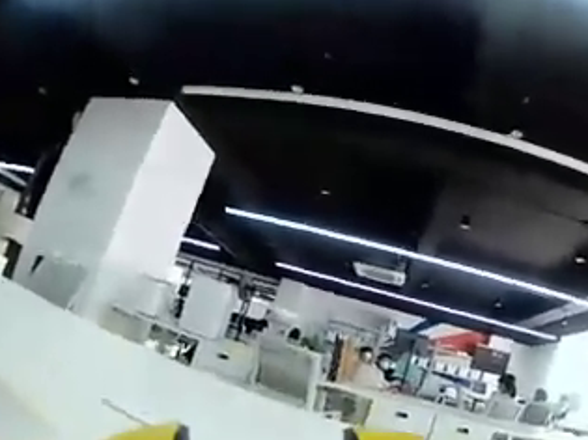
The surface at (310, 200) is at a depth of 4.50 m.
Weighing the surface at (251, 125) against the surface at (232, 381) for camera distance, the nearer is the surface at (232, 381).
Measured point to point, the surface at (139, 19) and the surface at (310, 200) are 2.69 m apart.
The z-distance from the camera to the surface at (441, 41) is 2.21 m.
